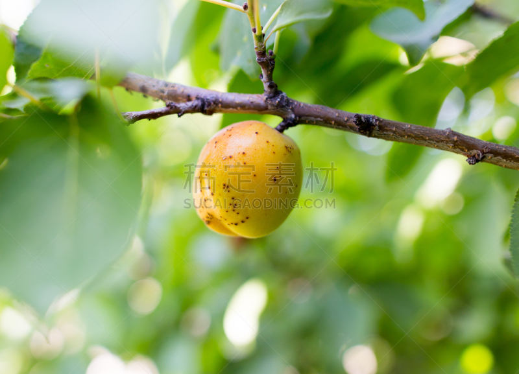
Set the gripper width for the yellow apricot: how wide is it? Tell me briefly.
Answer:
Best guess: 44 millimeters.
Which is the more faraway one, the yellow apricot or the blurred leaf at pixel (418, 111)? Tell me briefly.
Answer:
The blurred leaf.
